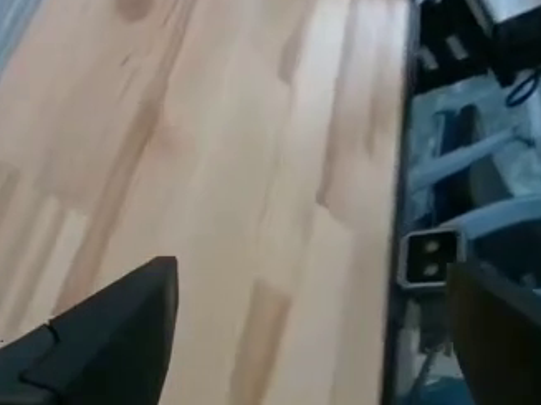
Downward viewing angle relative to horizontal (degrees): 37
